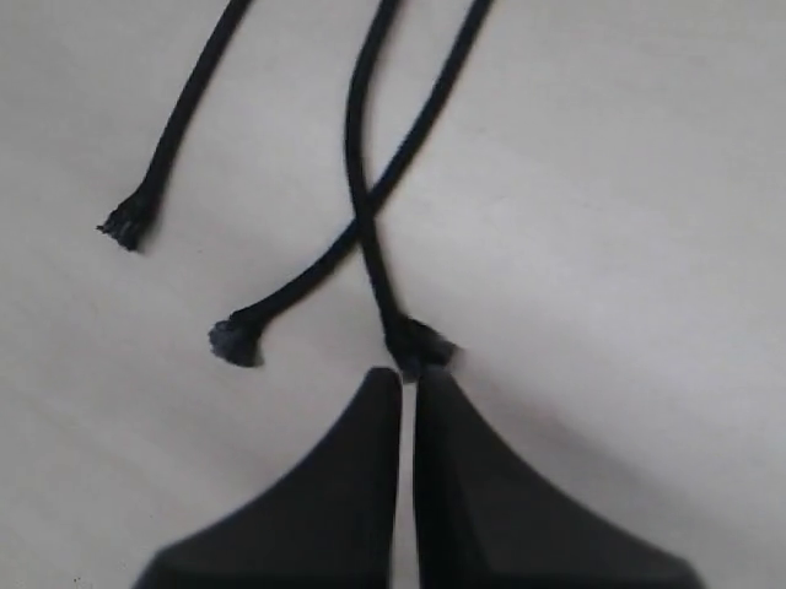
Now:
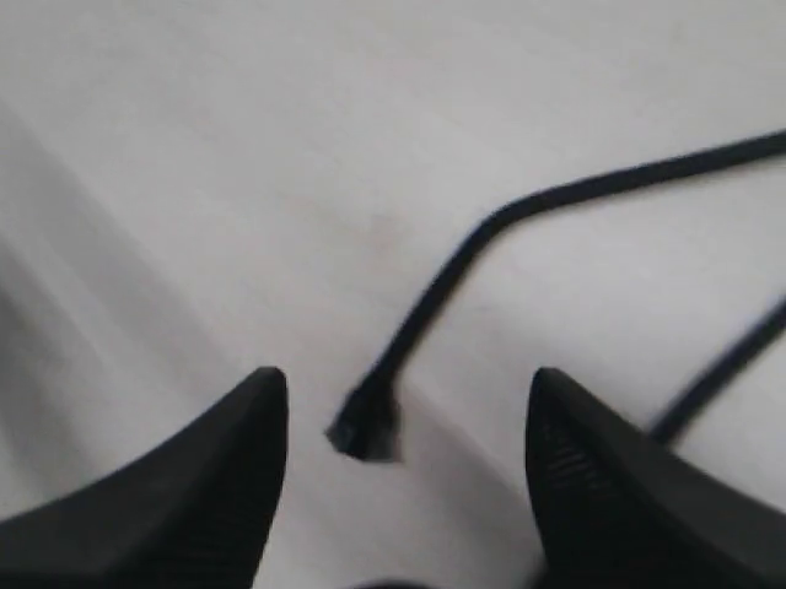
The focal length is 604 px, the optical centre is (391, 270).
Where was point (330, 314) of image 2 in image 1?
out of view
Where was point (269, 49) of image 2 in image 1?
out of view
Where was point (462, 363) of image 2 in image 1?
[90, 19]
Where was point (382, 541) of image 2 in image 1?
[48, 156]
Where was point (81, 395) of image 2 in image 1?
out of view
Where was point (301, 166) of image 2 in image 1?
out of view
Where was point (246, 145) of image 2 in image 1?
out of view
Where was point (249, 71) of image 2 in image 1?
out of view
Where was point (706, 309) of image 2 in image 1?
out of view
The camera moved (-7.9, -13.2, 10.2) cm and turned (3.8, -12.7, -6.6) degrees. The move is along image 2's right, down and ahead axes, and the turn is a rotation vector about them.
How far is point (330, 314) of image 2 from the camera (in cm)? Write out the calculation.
Same point in image 1: out of view, so can't triangulate
Depth: about 21.3 cm
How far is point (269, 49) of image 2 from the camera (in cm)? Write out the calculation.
Same point in image 1: out of view, so can't triangulate
Depth: about 23.8 cm
